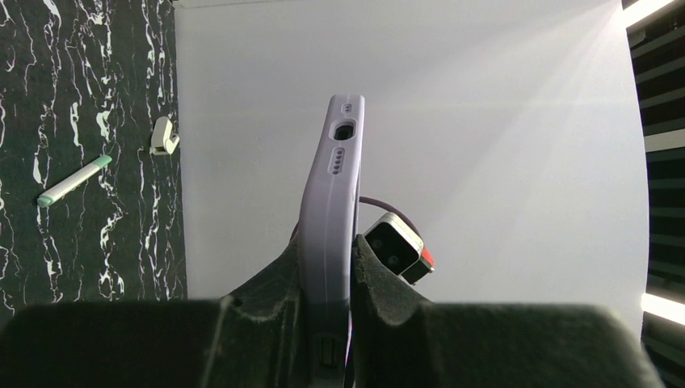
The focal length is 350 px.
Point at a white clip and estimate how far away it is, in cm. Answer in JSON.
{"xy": [165, 141], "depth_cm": 58.4}
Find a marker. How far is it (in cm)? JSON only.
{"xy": [67, 185], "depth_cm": 38.0}
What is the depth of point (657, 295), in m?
1.802
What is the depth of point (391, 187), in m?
0.736
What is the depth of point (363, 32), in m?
0.740
